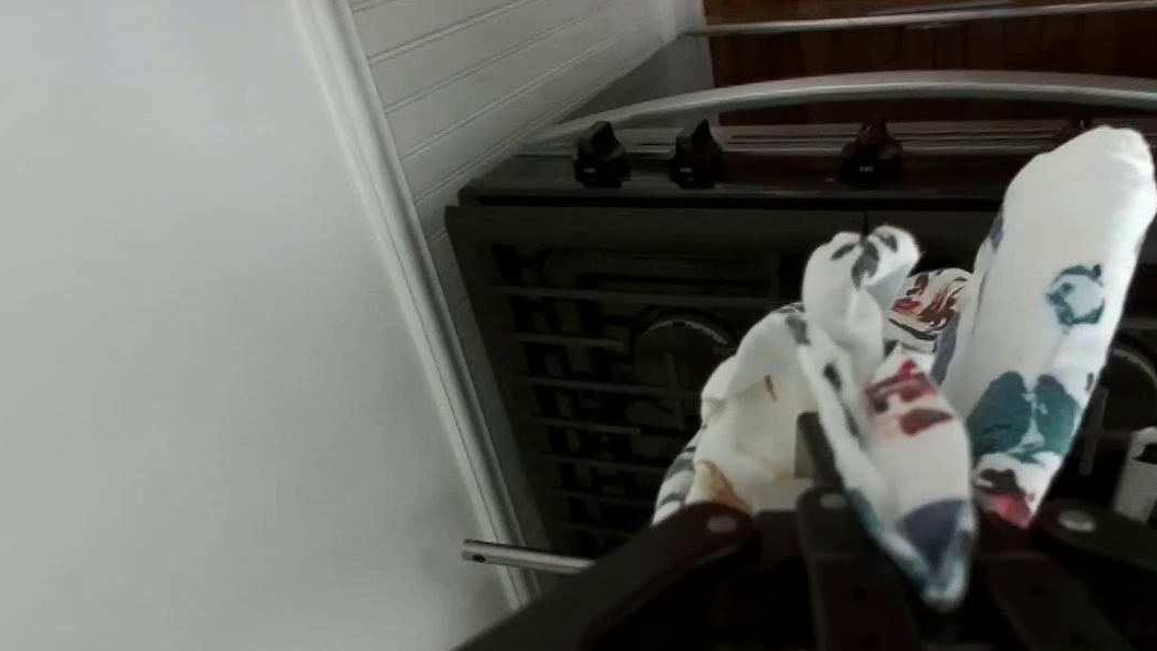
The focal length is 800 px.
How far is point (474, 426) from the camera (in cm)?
90.4
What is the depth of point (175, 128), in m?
0.56
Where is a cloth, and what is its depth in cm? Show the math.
Position in the image: (1011, 369)
Opposite edges: (802, 286), (1083, 409)
Size in pixels = √((1083 − 802)² + (409 − 286)²) = 307 px
Actual size ≈ 5.4 cm
Distance from the camera = focal length × actual size ÷ size in pixels = 800 × 5.4 ÷ 307 = 14.1 cm
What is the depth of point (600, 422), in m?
0.82
